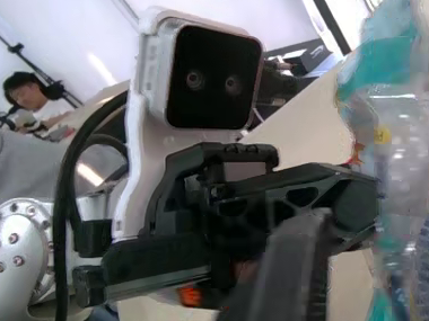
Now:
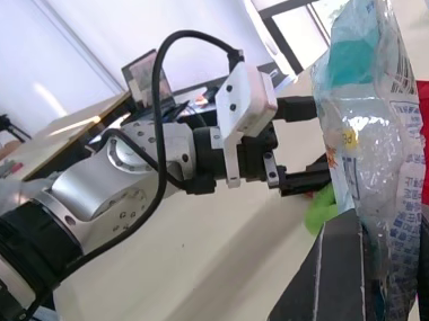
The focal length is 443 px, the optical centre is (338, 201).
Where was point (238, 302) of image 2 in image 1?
hidden
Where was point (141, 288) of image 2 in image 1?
hidden
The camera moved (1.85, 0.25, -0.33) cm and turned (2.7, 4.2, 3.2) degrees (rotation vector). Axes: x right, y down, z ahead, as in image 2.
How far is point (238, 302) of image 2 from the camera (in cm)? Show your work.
In image 1: hidden, so can't triangulate
Depth ~ 37.1 cm
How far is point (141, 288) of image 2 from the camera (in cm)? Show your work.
In image 1: hidden, so can't triangulate
Depth ~ 47.4 cm
